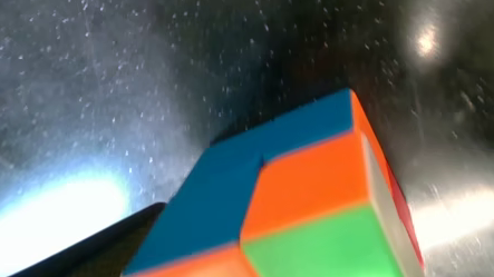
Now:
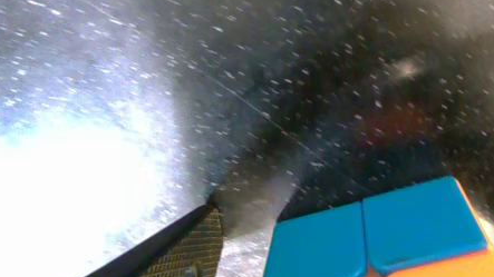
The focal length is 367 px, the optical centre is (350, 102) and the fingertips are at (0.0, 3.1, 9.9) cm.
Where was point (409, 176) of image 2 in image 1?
[310, 94]
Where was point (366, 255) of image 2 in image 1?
[261, 154]
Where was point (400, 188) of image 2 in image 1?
[303, 105]
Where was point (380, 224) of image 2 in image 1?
[279, 133]
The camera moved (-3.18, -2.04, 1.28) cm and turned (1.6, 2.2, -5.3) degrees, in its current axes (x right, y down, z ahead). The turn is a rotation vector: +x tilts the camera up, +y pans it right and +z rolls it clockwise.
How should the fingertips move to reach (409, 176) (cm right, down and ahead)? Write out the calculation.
Match in image 1: (310, 94)
Lens distortion: small
Without the rotation = (310, 94) rotated by (-1.6, -2.2, 5.3) degrees = (296, 100)
Disparity in x = 296 - 409 = -113 px
Pixels from centre = 296 - 350 = -54 px
Depth = (focal length × move right - pixels from centre × move ahead) / disparity = (367 × (-3.18) - (-54) × 1.28) / (-113) = (-1167.06 - (-69.12)) / (-113) = -1097.94 / (-113) = 9.7 cm
Right of the camera = (x - centre x) × depth / focal length = (409 - 350) × 9.7 / 367 = 1.6 cm
Down from the camera = (y - centre y) × depth / focal length = (176 - 102) × 9.7 / 367 = 2.0 cm
Offset = (right, down, depth) - fingertips = (1.6, 2.0, 9.7) - (0.0, 3.1, 9.9) = (1.6, -1.1, -0.2) cm
Is that point where the fingertips would close? maybe
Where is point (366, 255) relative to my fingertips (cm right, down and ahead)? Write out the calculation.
Match in image 1: (261, 154)
Lens distortion: small
Without the rotation = (261, 154) rotated by (-1.6, -2.2, 5.3) degrees = (241, 156)
Disparity in x = 241 - 366 = -125 px
Pixels from centre = 241 - 350 = -109 px
Depth = (focal length × move right - pixels from centre × move ahead) / disparity = (367 × (-3.18) - (-109) × 1.28) / (-125) = (-1167.06 - (-139.52)) / (-125) = -1027.54 / (-125) = 8.2 cm
Right of the camera = (x - centre x) × depth / focal length = (366 - 350) × 8.2 / 367 = 0.4 cm
Down from the camera = (y - centre y) × depth / focal length = (255 - 102) × 8.2 / 367 = 3.4 cm
Offset = (right, down, depth) - fingertips = (0.4, 3.4, 8.2) - (0.0, 3.1, 9.9) = (0.4, 0.3, -1.7) cm
Is that point where the fingertips would close? yes
